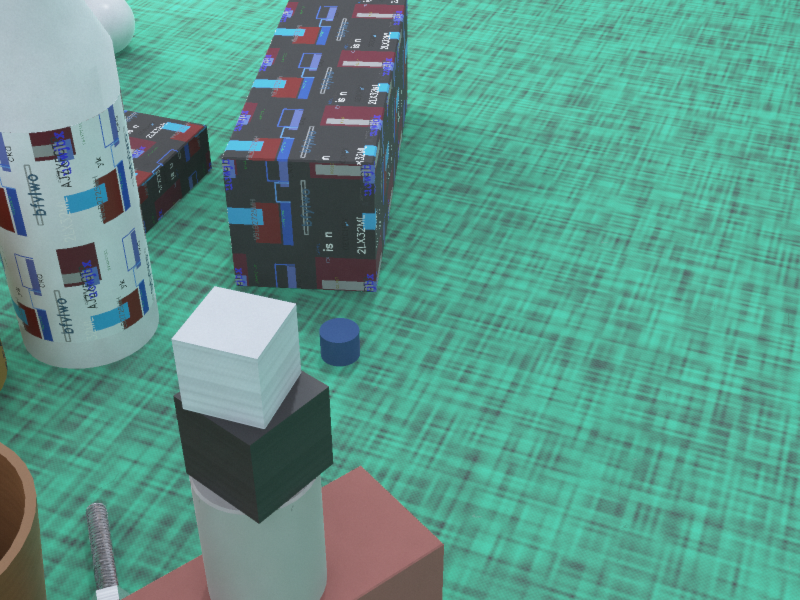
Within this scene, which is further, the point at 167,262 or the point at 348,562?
the point at 167,262

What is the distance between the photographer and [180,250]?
0.570m

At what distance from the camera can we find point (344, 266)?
53.1cm

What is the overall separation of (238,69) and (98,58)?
321 mm

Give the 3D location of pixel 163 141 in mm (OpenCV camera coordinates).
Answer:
(-129, -87, 602)

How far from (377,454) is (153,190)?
0.700ft

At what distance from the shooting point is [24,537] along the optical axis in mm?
298

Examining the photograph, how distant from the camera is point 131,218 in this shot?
47.4 cm

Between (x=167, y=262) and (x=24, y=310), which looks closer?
(x=24, y=310)

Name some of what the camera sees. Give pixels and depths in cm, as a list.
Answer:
- box [319, 148]: 50.7 cm
- cube [238, 356]: 27.1 cm

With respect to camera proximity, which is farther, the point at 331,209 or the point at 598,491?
the point at 331,209

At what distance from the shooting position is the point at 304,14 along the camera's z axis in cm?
63.2

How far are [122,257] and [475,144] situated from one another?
25.8 centimetres

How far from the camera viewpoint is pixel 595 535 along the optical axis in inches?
16.39

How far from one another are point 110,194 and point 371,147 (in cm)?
12.2

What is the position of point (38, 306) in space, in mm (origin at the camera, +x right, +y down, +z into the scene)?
(-156, 3, 476)

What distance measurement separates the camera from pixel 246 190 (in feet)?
1.673

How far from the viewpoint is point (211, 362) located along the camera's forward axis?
27.6 centimetres
